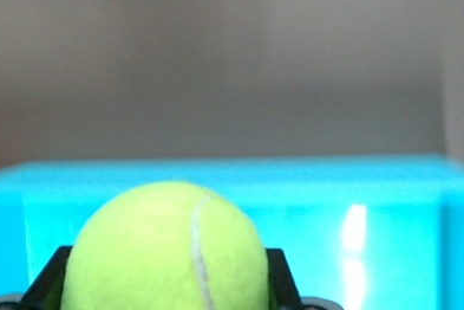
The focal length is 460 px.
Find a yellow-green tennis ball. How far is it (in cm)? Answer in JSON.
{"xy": [165, 299], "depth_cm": 11.8}
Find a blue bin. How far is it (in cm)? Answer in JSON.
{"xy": [456, 249], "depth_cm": 27.5}
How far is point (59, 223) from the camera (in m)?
0.336
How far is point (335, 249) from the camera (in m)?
0.304
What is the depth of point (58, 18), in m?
0.319
